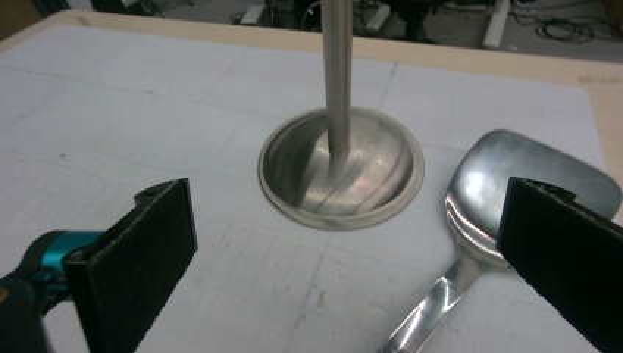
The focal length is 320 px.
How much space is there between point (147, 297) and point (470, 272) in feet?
0.68

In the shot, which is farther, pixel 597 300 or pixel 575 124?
pixel 575 124

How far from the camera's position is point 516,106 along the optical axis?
31.5 cm

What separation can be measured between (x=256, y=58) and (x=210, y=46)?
83 millimetres

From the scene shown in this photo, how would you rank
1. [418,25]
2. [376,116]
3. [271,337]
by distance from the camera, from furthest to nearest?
[418,25]
[376,116]
[271,337]

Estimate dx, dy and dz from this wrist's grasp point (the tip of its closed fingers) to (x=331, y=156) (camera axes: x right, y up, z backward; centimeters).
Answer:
(0.9, 2.4, -17.1)

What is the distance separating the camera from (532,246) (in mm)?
78

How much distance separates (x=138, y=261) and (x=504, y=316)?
0.699 feet

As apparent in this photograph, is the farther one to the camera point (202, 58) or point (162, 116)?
point (202, 58)

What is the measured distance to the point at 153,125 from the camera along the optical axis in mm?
348

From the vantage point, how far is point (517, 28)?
158.7 centimetres

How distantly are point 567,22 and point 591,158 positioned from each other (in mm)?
1835

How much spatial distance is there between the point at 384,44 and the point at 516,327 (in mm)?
353

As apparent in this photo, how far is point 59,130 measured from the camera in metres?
0.36

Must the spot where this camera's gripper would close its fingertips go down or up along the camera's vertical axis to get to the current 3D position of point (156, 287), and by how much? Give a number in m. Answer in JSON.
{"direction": "down", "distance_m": 0.018}

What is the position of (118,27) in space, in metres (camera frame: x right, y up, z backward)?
(-0.322, 0.248, -0.529)

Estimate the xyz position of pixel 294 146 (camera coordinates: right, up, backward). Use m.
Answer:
(-0.015, 0.028, -0.301)

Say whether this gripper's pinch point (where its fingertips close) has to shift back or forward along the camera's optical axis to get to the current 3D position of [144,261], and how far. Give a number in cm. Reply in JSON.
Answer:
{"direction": "back", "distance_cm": 4.7}

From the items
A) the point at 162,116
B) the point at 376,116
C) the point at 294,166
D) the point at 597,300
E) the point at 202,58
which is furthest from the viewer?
the point at 202,58

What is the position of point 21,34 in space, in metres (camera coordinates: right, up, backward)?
(-0.491, 0.240, -0.539)

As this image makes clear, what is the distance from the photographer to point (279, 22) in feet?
5.66

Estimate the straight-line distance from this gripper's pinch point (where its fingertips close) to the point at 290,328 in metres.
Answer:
0.13

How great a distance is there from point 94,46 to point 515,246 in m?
0.60

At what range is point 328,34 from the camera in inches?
7.85

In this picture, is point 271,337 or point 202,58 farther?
point 202,58

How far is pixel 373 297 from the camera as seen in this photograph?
20.9cm

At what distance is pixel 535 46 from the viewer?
1477mm
